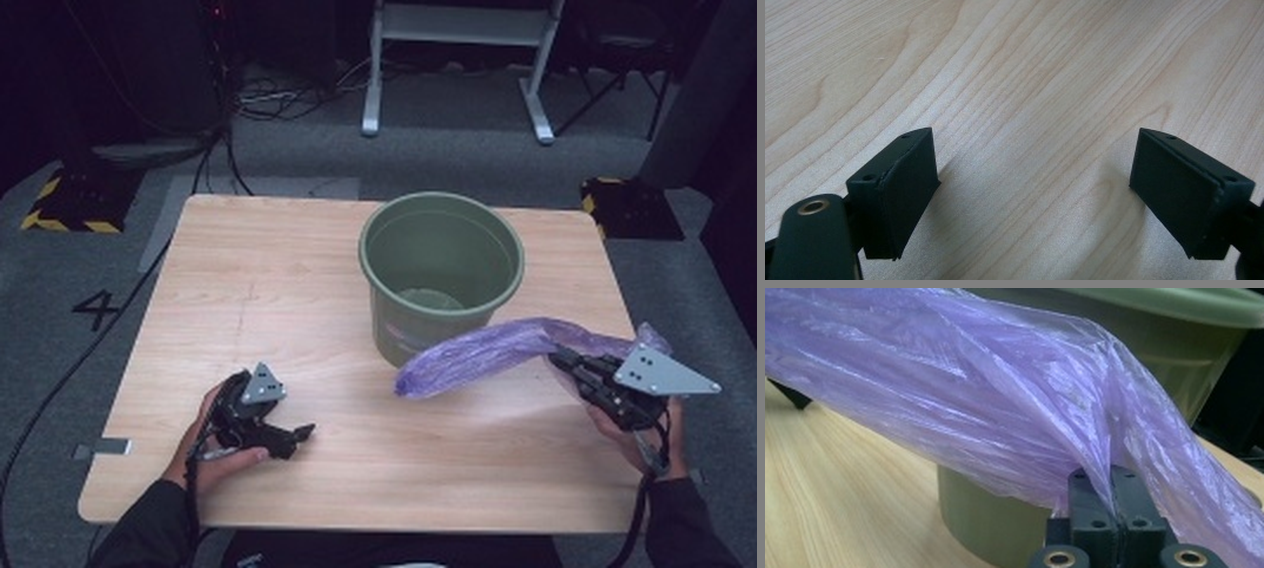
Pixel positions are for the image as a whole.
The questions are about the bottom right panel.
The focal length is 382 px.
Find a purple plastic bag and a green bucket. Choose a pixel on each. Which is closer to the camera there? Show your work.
Purple plastic bag: at (988, 405), depth ≈ 12.1 cm
Green bucket: at (1154, 324), depth ≈ 15.6 cm
Depths: 12.1 < 15.6
Closer: purple plastic bag
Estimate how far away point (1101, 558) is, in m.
0.078
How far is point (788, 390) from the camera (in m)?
0.360
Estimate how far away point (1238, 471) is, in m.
0.473
